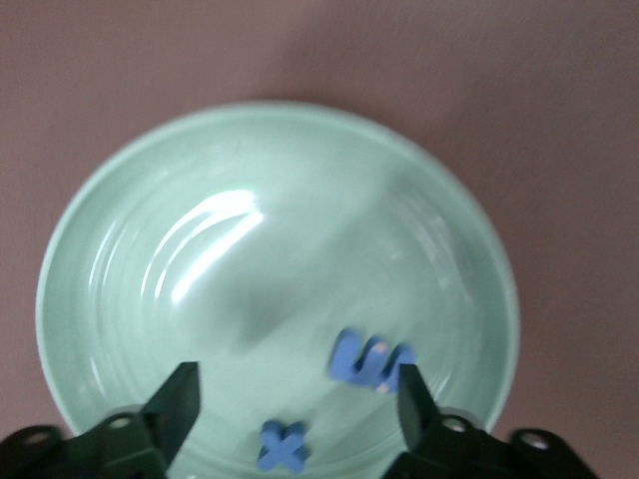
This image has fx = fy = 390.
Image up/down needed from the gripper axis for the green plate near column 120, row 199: up
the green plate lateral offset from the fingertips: left 73 mm
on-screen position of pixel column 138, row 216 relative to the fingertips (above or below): above
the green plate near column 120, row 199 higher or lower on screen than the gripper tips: higher
